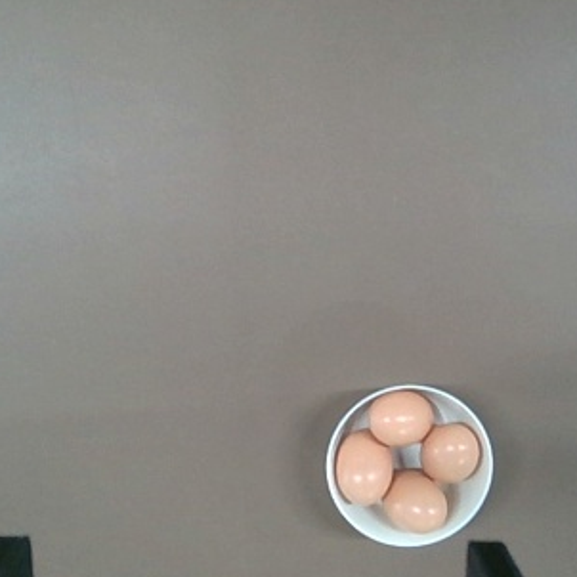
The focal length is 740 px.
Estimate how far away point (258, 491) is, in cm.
57.9
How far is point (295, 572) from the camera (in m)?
0.585
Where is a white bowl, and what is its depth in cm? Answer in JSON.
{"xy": [467, 495], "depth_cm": 54.1}
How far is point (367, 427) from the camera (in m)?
0.567
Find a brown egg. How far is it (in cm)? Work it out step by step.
Pixel: (365, 461)
Opposite edges: (363, 430), (363, 503)
Apparent size = 503 - 430 = 73 px
Actual size ≈ 5.1 cm
Depth = focal length * actual size / apparent size = 740 * 5.1 / 73 = 51.7 cm
